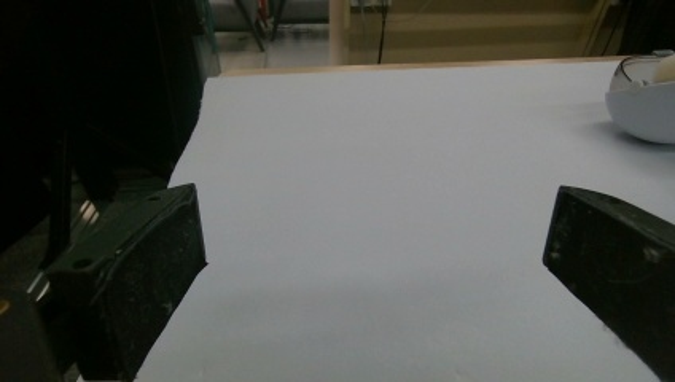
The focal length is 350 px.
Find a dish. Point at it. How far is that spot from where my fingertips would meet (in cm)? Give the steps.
Where the fingertips would meet: pixel (368, 197), depth: about 11.2 cm
Dish: pixel (645, 109), depth: about 25.2 cm
Forward = object depth - fingertip depth = 25.2 - 11.2 = 14.0 cm
Right of the fingertips: about 21.6 cm
Down from the fingertips: about -6.2 cm
Distance = sqrt(forward^2 + right^2 + down^2) = sqrt(14.0^2 + 21.6^2 + (-6.2)^2) = 26.5 cm
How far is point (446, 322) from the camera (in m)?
0.16
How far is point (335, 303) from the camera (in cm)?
16.5
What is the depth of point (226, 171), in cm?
25.5
